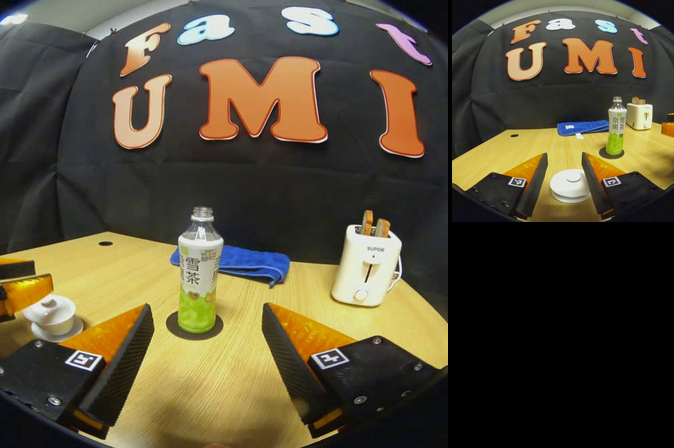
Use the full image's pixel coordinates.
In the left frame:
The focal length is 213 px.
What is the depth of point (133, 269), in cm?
49.6
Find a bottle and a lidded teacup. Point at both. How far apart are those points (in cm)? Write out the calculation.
Bottle: at (198, 273), depth ≈ 25.2 cm
Lidded teacup: at (51, 313), depth ≈ 19.7 cm
Gap in the image plane ≈ 20.5 cm
Depth gap = 25.2 - 19.7 = 5.5 cm
Total distance = sqrt(gap in the image plane^2 + depth gap^2) = sqrt(20.5^2 + 5.5^2) = 21.2 cm
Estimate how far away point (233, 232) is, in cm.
59.5
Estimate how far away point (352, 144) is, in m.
0.397
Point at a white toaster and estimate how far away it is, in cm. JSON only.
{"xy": [366, 266], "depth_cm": 28.8}
